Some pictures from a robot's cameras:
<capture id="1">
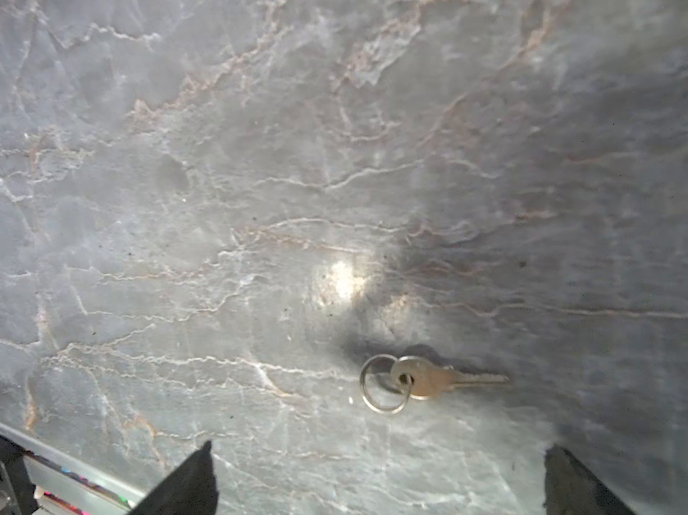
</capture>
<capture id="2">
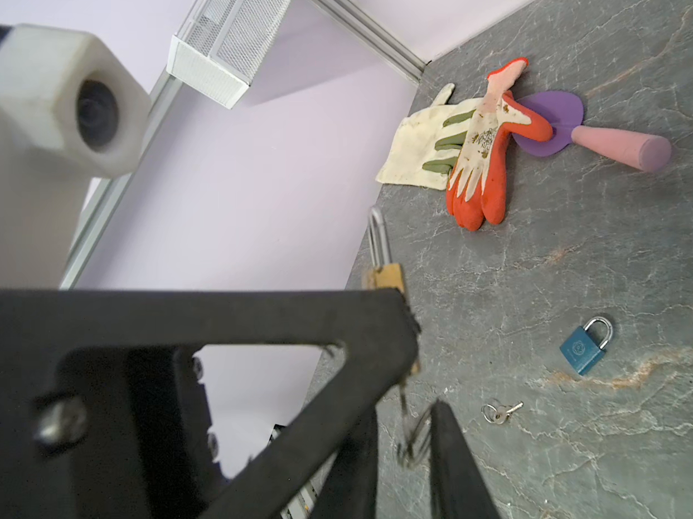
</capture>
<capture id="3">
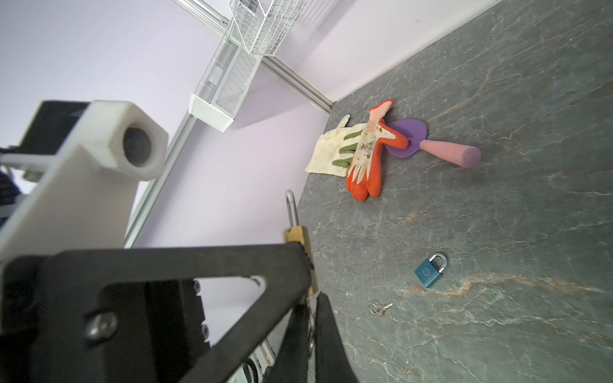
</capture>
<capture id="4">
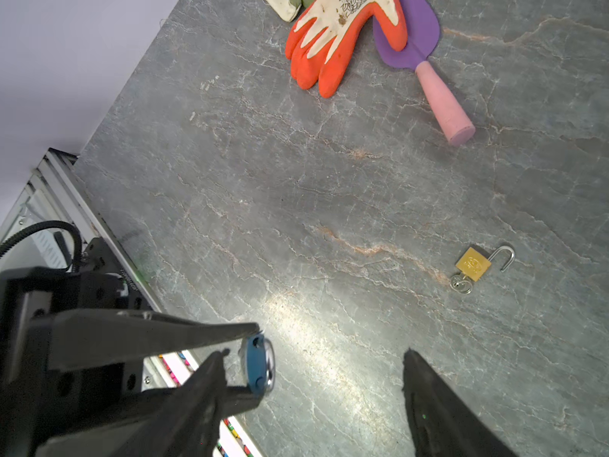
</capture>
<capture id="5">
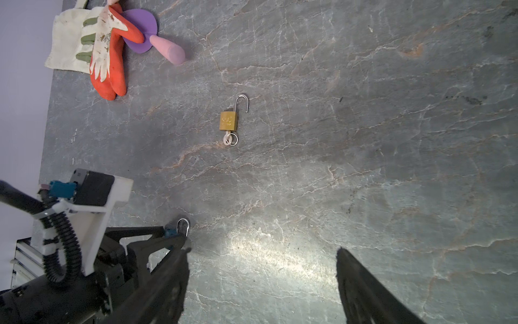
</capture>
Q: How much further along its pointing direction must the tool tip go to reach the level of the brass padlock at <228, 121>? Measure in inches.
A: ~7.2 inches
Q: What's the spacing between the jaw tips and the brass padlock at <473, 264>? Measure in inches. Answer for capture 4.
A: ~9.4 inches
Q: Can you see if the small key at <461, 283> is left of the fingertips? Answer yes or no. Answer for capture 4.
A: No
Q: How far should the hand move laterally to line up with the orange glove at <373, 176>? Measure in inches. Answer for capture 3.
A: Right: 5.0 inches
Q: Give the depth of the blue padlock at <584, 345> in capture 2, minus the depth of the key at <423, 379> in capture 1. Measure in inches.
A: 6.8 inches
